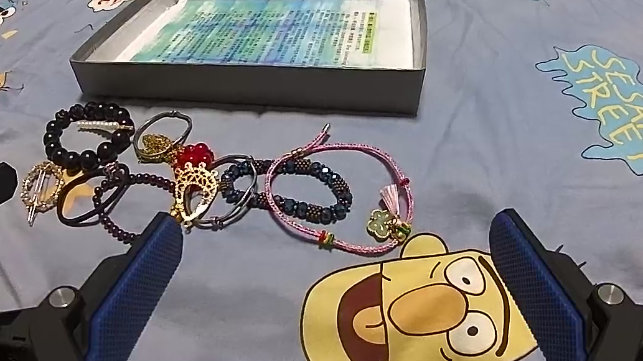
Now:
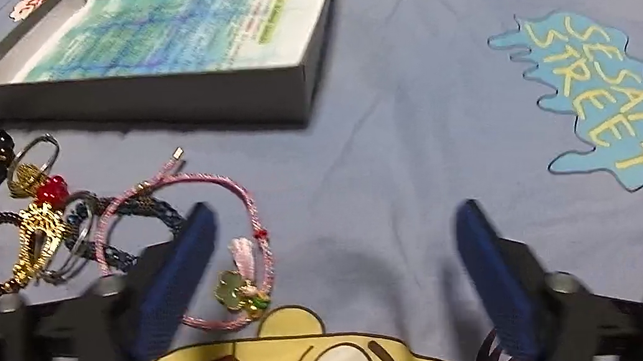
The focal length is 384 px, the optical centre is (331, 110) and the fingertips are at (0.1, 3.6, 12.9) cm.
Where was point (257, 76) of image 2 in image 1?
[386, 74]
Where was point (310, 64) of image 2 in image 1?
[422, 70]
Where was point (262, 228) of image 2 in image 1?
[405, 178]
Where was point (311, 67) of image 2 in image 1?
[421, 73]
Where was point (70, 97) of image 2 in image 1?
[196, 80]
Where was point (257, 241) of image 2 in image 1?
[401, 187]
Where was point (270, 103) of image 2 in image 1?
[390, 97]
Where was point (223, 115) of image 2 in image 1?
[348, 104]
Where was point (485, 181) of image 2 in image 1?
[537, 158]
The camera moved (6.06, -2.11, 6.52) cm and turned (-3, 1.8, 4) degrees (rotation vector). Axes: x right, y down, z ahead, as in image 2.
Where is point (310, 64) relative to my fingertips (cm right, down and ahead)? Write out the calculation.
Match in image 1: (422, 70)
Lens distortion: small
With the camera's turn undone = (422, 70) rotated by (3, -1.8, -4) degrees = (406, 44)
Parallax in x = 406 − 310 = 96 px
Pixels from centre = 406 − 331 = 75 px
Depth = (focal length × move right − pixels from centre × move ahead) / parallax = (384 × 6.06 − 75 × 6.52) / 96 = (2327.04 − 489) / 96 = 1838.04 / 96 = 19.1 cm
Right of the camera = (x − centre x) × depth / focal length = (310 − 331) × 19.1 / 384 = -1.0 cm
Down from the camera = (y − centre y) × depth / focal length = (64 − 110) × 19.1 / 384 = -2.3 cm
Offset = (right, down, depth) − fingertips = (-1.0, -2.3, 19.1) − (0.1, 3.6, 12.9) = (-1.1, -5.9, 6.2) cm
If I closed now, would that point be between the fingertips? no
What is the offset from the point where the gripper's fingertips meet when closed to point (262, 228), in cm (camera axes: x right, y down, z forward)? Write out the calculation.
Match in image 1: (405, 178)
Lens distortion: small
With the camera's turn undone = (405, 178) rotated by (3, -1.8, -4) degrees = (396, 152)
Parallax in x = 396 − 262 = 134 px
Pixels from centre = 396 − 331 = 65 px
Depth = (focal length × move right − pixels from centre × move ahead) / parallax = (384 × 6.06 − 65 × 6.52) / 134 = (2327.04 − 423.8) / 134 = 1903.24 / 134 = 14.2 cm
Right of the camera ≈ -2.7 cm
Down from the camera ≈ 4.6 cm
Offset = (right, down, depth) − fingertips = (-2.7, 4.6, 14.2) − (0.1, 3.6, 12.9) = (-2.8, 1.0, 1.3) cm
If I closed now, would that point be between the fingertips? maybe
